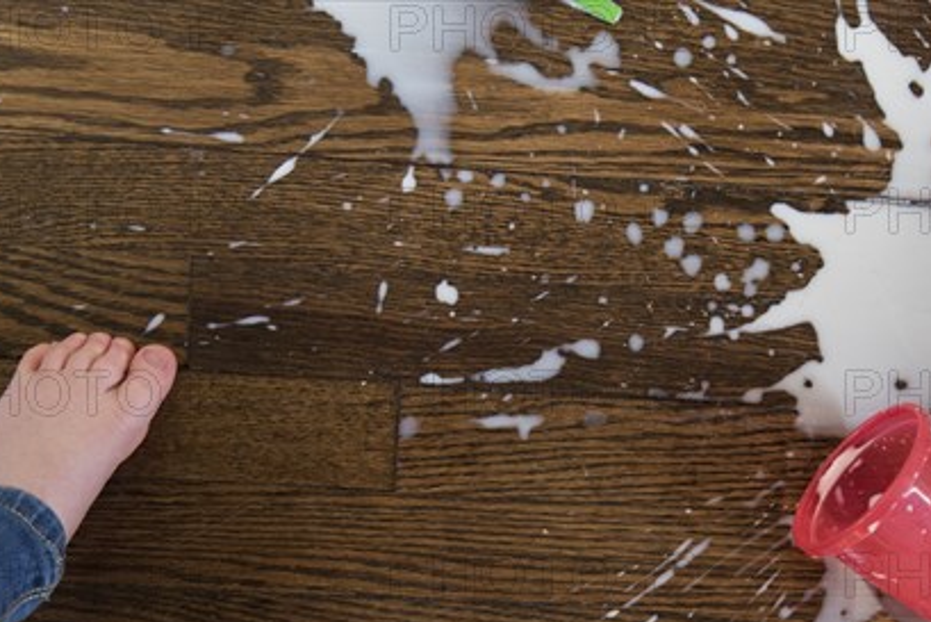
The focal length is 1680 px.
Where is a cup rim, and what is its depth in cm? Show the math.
Location: (884, 497)
Edge pixels: (804, 550), (925, 411)
Apparent size = sqrt((925 - 804)^2 + (550 - 411)^2) = 184 px
True size ≈ 7.1 cm
Distance from the camera = focal length * true size / apparent size = 1680 * 7.1 / 184 = 64.8 cm
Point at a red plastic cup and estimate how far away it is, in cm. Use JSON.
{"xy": [927, 532], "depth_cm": 65.3}
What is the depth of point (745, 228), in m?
0.705
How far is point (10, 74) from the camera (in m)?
0.689
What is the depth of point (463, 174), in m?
0.699
